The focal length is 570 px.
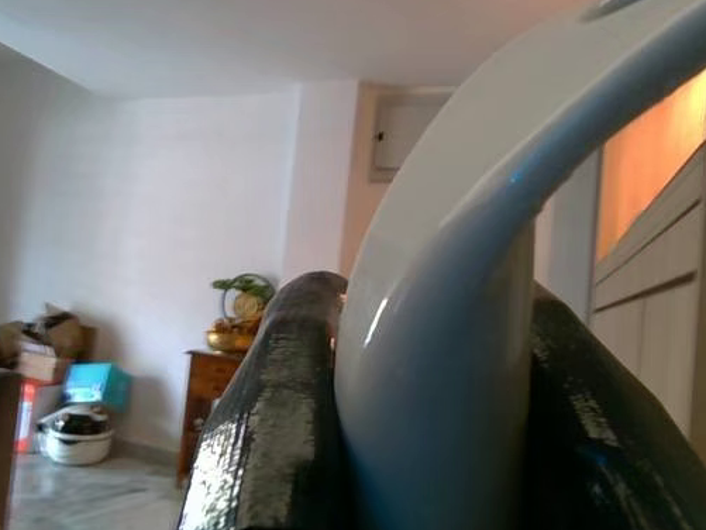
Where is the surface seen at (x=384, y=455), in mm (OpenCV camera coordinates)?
(3, 20, 58)

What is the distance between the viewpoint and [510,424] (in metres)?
0.059

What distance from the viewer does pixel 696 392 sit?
73.8 centimetres

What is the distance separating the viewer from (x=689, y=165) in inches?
32.98

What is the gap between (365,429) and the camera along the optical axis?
0.192 feet

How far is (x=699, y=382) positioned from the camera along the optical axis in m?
0.740

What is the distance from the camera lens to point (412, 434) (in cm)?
5.7

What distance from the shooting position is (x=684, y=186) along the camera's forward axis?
0.849 meters

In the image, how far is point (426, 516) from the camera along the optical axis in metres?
0.059

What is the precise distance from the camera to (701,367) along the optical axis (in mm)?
746

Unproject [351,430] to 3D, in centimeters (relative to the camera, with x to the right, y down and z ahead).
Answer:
(0.0, 1.7, 5.9)
